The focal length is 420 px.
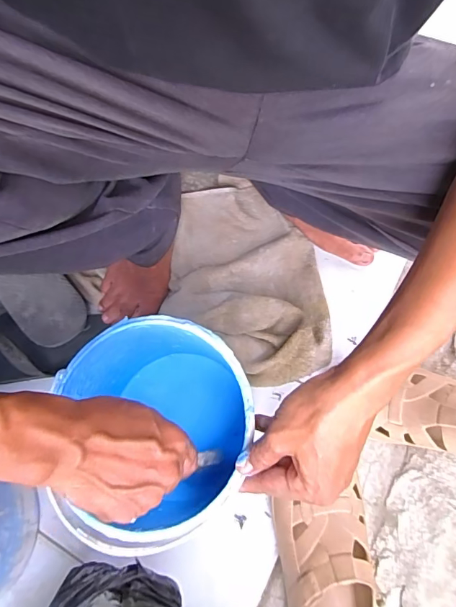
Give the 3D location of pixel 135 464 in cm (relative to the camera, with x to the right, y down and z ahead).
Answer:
(-6.6, 11.5, 31.4)

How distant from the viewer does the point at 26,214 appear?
0.961 feet

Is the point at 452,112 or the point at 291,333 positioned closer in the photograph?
the point at 452,112

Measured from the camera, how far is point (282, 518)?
1.566ft

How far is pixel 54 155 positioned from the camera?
0.29 m

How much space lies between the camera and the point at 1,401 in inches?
10.52

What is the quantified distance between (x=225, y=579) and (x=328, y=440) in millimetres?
304

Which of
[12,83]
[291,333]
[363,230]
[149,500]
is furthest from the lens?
[291,333]

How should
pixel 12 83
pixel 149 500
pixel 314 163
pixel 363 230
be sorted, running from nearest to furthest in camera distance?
pixel 12 83, pixel 149 500, pixel 314 163, pixel 363 230

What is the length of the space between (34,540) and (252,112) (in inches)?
20.50

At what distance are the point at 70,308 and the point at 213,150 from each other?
1.056ft

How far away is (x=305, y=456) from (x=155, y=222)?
0.967 ft

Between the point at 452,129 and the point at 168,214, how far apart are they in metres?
0.30

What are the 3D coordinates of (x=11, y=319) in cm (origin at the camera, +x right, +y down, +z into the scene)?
(-28.9, 2.0, 57.4)

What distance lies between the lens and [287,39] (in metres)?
0.25

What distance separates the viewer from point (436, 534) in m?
0.50

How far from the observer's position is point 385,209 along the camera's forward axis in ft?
1.18

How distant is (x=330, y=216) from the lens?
49.1cm

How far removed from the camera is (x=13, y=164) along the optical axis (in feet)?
0.87

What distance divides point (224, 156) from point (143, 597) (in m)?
0.34

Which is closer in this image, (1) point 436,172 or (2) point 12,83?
(2) point 12,83

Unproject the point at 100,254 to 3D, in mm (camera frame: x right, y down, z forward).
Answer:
(-129, -51, 430)

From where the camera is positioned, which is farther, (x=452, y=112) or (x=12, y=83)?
(x=452, y=112)
